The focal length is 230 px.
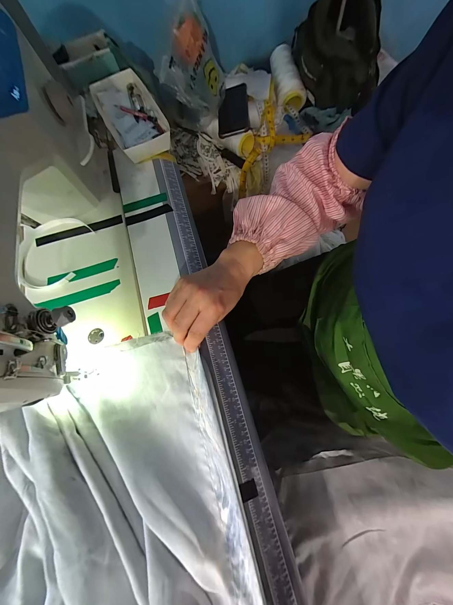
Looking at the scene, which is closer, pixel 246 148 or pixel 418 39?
pixel 246 148

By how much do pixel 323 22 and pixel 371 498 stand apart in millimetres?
1057

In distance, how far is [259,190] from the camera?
0.68m

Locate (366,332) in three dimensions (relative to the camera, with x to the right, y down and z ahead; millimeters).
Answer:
(183, 39, 298)

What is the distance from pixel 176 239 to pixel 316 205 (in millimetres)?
212

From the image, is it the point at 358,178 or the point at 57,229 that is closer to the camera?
the point at 358,178

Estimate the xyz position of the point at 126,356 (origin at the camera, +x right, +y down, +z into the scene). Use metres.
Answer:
(-0.137, 0.074, 0.313)

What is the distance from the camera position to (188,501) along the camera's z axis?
0.24 m

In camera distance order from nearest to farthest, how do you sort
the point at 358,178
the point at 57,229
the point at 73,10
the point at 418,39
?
1. the point at 358,178
2. the point at 57,229
3. the point at 73,10
4. the point at 418,39

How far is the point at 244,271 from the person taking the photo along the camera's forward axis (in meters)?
0.30

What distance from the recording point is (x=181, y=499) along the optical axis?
0.24 metres

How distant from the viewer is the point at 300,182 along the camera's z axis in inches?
12.37

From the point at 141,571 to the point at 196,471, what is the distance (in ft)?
0.30

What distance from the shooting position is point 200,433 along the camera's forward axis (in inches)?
10.50

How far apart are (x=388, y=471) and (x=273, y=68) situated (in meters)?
1.00

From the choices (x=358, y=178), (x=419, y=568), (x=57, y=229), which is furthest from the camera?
(x=419, y=568)

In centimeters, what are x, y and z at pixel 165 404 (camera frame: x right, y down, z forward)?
(-7.7, 12.8, 28.7)

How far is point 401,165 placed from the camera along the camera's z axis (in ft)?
0.68

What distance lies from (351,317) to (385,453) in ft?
1.30

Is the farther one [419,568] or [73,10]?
[73,10]

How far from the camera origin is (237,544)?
224 millimetres

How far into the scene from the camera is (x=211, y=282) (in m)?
0.28

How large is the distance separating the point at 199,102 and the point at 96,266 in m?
0.47
